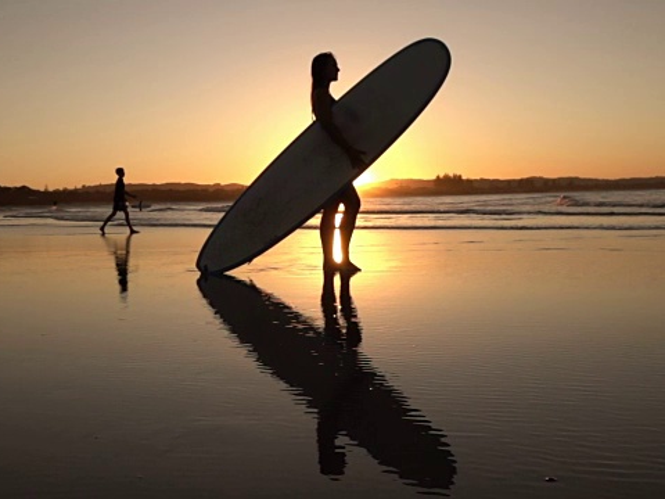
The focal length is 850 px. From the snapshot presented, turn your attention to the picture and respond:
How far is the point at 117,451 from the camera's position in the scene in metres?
2.43

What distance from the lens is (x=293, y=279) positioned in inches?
302

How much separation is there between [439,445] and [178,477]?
765mm

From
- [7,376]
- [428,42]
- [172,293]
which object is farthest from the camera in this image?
[428,42]

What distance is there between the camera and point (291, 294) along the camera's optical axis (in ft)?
21.5

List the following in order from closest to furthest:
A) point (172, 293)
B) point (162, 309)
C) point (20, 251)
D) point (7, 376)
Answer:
1. point (7, 376)
2. point (162, 309)
3. point (172, 293)
4. point (20, 251)

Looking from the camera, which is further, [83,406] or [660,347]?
[660,347]

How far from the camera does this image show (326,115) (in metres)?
7.70

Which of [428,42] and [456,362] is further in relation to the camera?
[428,42]

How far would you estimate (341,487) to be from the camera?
6.99ft

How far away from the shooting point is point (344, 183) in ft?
24.8

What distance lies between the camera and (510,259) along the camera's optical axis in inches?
346

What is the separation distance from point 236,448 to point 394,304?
3.33 metres

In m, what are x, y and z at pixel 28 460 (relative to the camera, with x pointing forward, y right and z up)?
(2.34, -0.84, -0.59)

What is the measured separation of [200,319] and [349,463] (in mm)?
2947

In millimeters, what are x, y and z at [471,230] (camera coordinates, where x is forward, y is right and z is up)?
(14793, 2411, 324)

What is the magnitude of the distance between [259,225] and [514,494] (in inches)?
239

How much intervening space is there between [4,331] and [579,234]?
984 cm

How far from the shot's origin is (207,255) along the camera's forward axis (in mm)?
8201

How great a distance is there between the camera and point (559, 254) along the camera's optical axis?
9356mm

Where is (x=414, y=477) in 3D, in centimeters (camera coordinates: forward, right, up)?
(221, 21, -59)

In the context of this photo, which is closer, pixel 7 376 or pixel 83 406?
pixel 83 406

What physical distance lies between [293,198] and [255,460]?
18.2 ft
